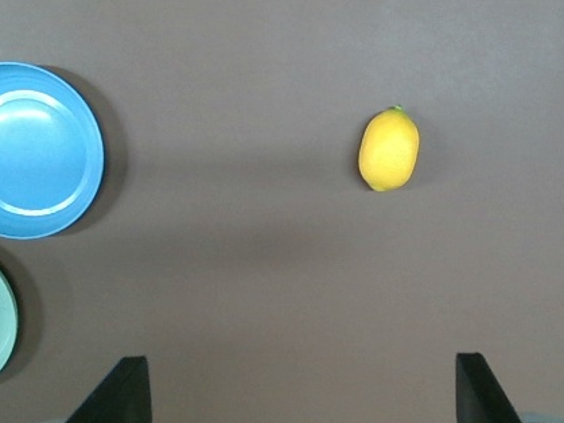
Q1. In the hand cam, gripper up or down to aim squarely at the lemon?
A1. up

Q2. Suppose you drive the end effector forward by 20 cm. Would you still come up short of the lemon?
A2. Yes.

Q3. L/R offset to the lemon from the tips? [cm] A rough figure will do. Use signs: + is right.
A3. 7

